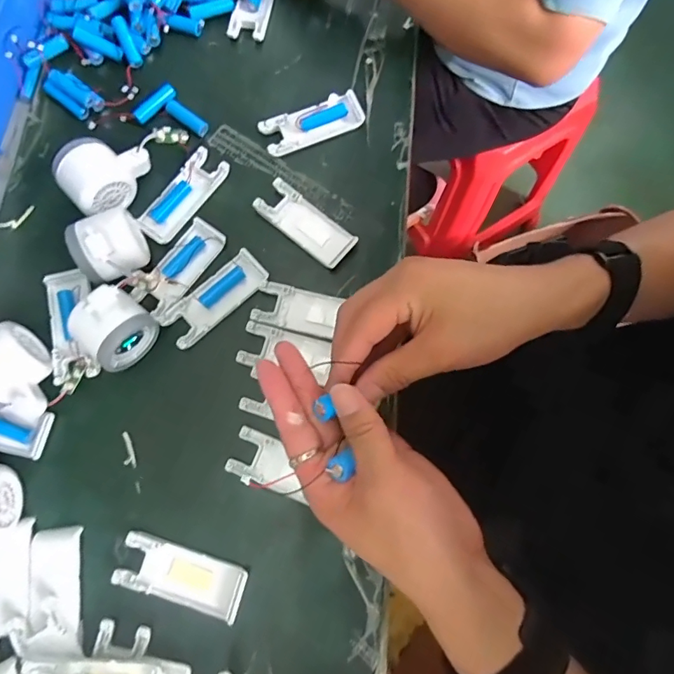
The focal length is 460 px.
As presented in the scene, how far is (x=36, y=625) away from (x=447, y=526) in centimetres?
34.0

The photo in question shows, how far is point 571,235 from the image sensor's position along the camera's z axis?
1063 mm

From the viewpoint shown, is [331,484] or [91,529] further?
[91,529]

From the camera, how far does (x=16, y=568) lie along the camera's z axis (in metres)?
0.375

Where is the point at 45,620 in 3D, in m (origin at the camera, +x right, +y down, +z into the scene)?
(-0.229, 0.222, 0.362)

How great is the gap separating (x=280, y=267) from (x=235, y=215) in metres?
0.075

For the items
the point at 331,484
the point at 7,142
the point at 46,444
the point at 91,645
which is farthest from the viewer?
the point at 7,142

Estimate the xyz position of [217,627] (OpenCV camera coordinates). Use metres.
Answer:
(-0.097, 0.233, 0.376)

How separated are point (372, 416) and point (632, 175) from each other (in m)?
1.691

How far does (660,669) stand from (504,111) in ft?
2.210

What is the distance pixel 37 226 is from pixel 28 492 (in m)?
0.255

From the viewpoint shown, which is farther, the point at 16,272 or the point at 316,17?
the point at 316,17

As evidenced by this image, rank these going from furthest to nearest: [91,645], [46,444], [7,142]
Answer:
[7,142]
[46,444]
[91,645]

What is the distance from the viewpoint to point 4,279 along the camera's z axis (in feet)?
1.419

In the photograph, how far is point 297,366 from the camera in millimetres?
294

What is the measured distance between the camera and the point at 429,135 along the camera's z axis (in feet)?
2.406

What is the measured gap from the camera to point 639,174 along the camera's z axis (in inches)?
60.28

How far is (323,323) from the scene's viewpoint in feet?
1.400

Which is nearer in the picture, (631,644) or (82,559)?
(631,644)

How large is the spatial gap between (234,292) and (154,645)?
298 millimetres

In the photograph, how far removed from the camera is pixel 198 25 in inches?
19.80

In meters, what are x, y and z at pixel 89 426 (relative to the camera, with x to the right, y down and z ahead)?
(-0.222, 0.079, 0.407)

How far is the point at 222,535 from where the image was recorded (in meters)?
0.394
